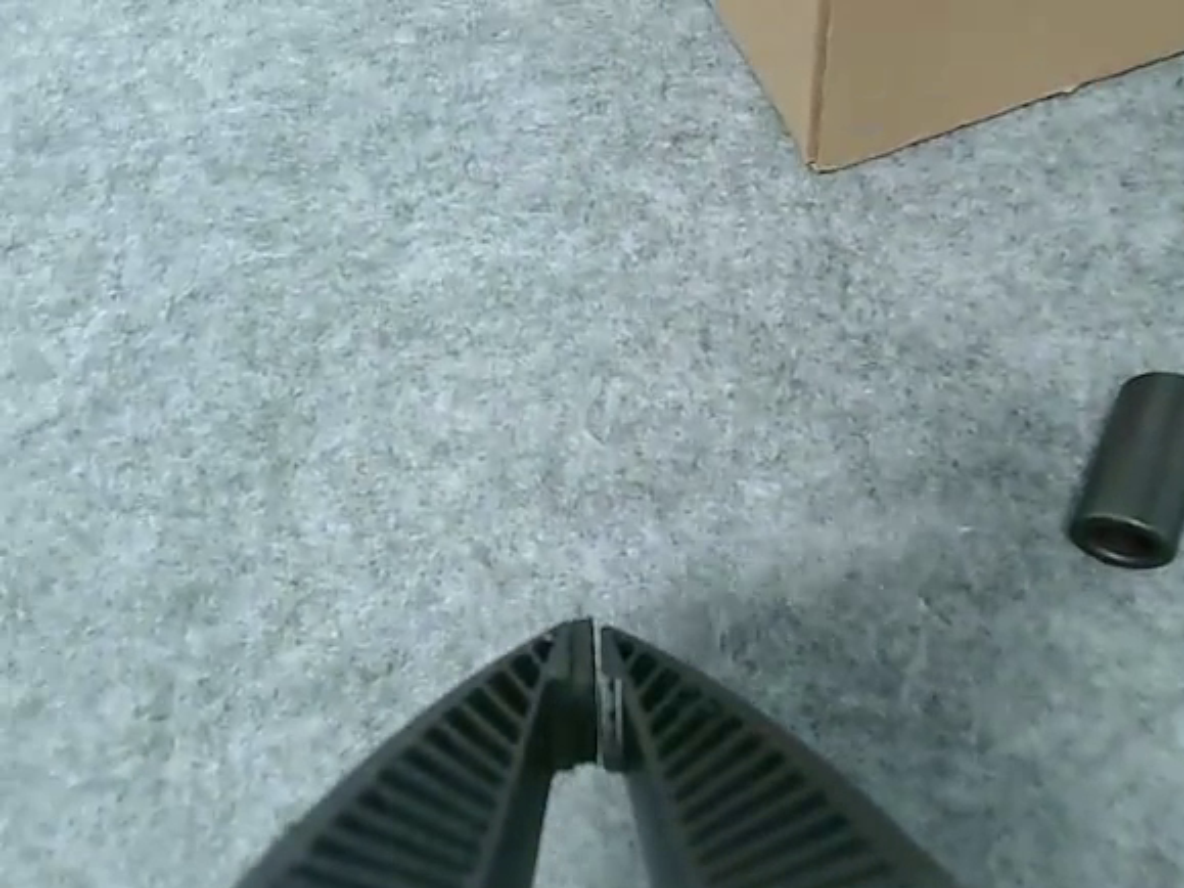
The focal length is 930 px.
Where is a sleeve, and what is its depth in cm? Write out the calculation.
Position in the image: (1146, 467)
Opposite edges: (1112, 564), (1176, 373)
Size in pixels = sqrt((1176 - 1112)**2 + (564 - 373)**2) = 201 px
Real size ~ 3.5 cm
Depth = focal length * real size / size in pixels = 930 * 3.5 / 201 = 16.2 cm
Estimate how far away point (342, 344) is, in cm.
19.1
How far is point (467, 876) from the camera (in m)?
0.082
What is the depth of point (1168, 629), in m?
0.156
